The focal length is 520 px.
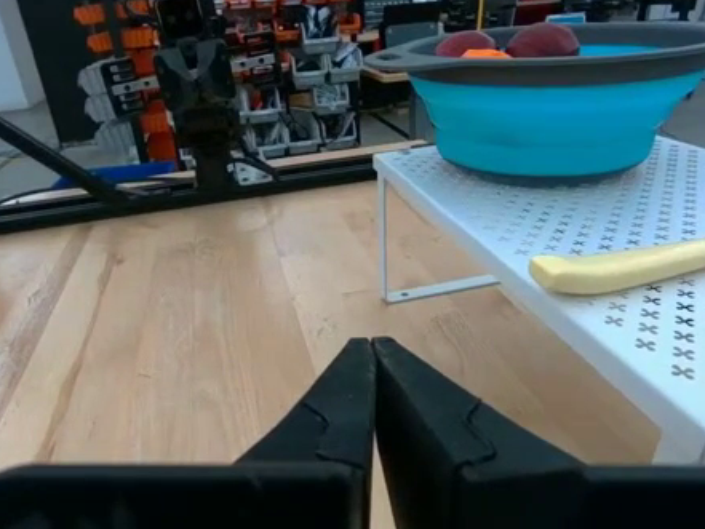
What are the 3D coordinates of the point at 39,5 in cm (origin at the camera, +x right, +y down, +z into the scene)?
(-243.7, -201.3, 386.6)

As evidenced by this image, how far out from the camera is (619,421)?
34.6 centimetres

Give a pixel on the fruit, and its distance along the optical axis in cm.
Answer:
[549, 42], 35.2 cm

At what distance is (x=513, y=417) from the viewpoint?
35.2 cm

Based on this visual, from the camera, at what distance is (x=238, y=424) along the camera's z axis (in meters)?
0.354

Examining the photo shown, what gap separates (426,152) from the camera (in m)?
0.421

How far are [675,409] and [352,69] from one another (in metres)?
2.333

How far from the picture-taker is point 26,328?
18.54 inches

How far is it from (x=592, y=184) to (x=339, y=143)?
2.197 meters

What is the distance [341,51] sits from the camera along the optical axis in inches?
90.29

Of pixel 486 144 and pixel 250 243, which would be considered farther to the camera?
pixel 250 243

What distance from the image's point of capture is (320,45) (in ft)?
7.368

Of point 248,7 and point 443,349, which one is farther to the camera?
point 248,7

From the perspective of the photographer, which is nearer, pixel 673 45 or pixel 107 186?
pixel 673 45

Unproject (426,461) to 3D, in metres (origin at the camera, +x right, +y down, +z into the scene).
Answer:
(0.009, 0.025, 0.066)

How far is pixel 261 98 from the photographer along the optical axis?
2350 mm

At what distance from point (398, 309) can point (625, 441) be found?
206mm

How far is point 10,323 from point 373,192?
479 millimetres
